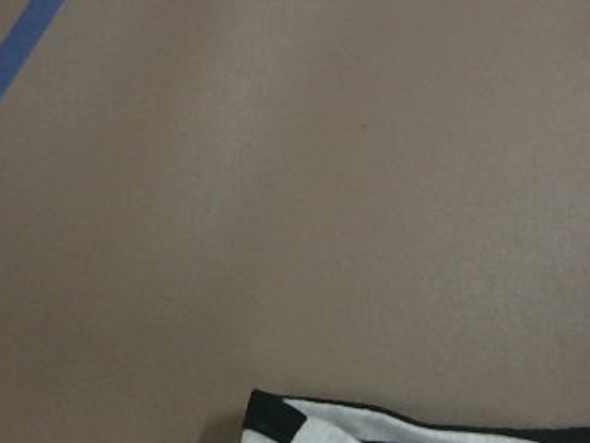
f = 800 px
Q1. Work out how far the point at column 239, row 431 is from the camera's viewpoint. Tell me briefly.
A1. Around 0.218 m.

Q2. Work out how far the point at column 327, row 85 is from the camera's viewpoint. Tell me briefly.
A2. Around 0.279 m.

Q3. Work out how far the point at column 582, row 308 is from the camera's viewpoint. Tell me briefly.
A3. Around 0.264 m.

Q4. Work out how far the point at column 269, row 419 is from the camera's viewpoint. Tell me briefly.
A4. Around 0.214 m.

